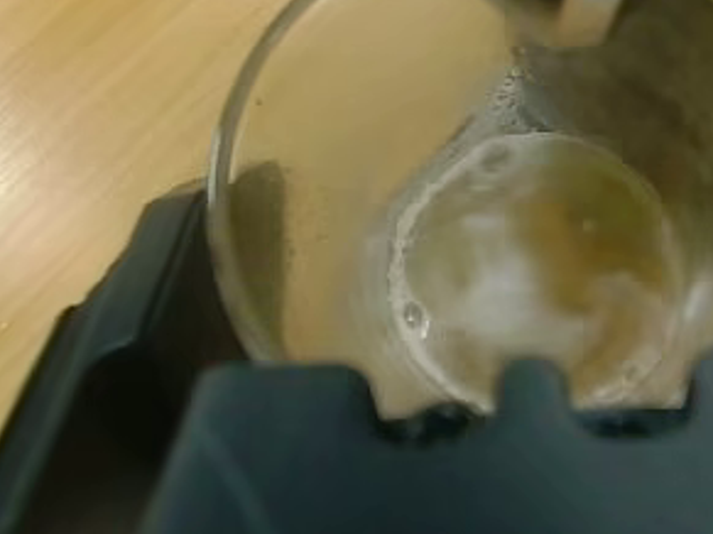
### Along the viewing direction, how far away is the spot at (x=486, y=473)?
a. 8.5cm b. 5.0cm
b.

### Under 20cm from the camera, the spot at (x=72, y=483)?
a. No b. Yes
b.

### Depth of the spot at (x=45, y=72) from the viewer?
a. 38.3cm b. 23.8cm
b.

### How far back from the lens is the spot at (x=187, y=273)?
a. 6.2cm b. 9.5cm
b.

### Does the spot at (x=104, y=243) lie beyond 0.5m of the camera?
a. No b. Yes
a.

